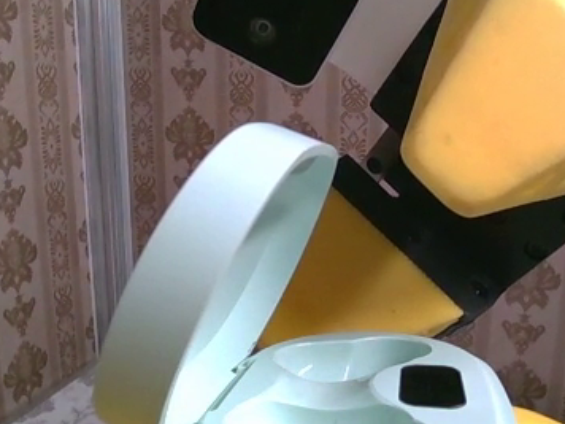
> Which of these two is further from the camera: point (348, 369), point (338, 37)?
point (338, 37)
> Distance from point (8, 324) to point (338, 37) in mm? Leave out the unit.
654
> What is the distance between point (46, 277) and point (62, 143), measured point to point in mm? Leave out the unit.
163
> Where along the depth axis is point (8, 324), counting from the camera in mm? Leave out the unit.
724
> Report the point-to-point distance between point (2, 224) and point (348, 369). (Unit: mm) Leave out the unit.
680
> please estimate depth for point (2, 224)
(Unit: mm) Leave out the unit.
703
